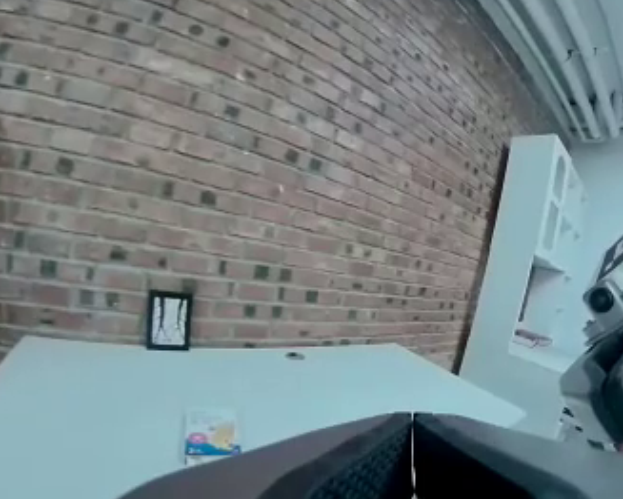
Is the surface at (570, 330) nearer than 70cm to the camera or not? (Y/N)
N

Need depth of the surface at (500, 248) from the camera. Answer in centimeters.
127.1cm

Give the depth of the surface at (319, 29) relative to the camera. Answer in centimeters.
84.9cm

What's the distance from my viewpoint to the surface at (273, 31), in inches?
31.3in

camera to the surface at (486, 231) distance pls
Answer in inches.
55.1in

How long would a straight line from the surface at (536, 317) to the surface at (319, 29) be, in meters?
2.081m

